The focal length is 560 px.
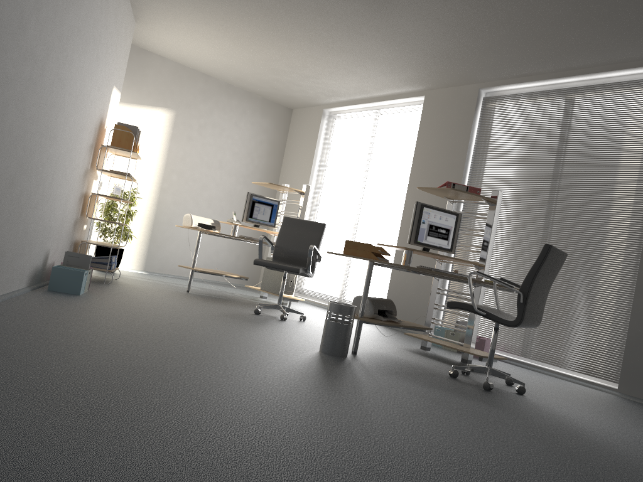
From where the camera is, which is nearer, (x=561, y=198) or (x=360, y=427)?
(x=360, y=427)

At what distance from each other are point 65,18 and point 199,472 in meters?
3.44

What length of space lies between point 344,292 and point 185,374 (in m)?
5.23

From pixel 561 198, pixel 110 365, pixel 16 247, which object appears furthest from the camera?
pixel 561 198

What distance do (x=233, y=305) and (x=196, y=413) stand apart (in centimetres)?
384

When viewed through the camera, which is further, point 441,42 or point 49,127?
point 441,42

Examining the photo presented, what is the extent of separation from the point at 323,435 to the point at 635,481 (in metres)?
1.34

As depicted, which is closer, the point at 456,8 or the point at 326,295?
the point at 456,8

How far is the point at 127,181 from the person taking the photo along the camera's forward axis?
297 inches

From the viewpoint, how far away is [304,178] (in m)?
8.60

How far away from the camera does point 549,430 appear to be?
9.66ft

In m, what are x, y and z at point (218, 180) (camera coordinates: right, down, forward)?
(-1.56, -0.91, 8.40)

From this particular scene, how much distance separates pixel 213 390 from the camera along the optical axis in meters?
2.45

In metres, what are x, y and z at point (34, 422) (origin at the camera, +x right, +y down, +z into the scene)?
(-0.88, 0.56, 1.70)

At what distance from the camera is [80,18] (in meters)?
4.19

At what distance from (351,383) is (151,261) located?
5.39m

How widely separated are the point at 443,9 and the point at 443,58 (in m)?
1.09

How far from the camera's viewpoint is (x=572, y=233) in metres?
5.36

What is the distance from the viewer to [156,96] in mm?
7666

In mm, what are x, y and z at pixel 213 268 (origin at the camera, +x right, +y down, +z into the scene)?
(-1652, 417, 8495)

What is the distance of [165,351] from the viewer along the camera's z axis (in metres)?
3.06

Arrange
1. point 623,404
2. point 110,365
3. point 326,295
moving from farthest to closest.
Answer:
1. point 326,295
2. point 623,404
3. point 110,365

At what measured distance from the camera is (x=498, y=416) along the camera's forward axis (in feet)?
9.98
